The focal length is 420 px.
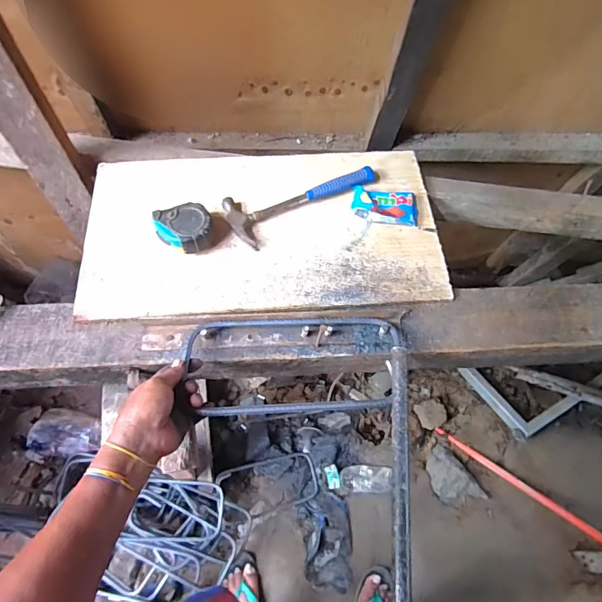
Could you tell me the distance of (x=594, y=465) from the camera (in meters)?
1.342

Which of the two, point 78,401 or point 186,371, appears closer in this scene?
point 186,371

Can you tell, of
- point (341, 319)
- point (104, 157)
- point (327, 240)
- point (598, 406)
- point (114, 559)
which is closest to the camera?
point (341, 319)

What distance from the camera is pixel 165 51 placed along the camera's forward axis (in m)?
0.757

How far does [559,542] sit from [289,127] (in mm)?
1364

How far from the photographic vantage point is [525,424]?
1.315 metres

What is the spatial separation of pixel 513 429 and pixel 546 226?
31.38 inches

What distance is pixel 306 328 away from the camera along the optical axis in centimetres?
59.6

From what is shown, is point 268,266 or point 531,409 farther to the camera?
point 531,409

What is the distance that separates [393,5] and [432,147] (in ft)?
1.115

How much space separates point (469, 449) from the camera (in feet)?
4.463

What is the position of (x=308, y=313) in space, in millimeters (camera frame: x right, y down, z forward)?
(11, 18, 606)

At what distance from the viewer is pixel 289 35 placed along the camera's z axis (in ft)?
2.437

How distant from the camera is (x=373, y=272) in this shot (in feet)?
2.176

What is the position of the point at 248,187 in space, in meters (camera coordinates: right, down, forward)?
(-0.093, -0.201, 0.726)

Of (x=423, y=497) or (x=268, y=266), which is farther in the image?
(x=423, y=497)

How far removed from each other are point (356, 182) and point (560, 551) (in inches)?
48.66

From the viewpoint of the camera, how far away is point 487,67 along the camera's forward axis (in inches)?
32.47

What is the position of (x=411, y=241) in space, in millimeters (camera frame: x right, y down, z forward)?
(184, -99, 691)

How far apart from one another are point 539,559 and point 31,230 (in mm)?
1725

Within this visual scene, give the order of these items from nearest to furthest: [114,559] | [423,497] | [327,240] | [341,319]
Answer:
[341,319] → [327,240] → [114,559] → [423,497]

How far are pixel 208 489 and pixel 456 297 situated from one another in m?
0.939

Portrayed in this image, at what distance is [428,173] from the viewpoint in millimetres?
1068
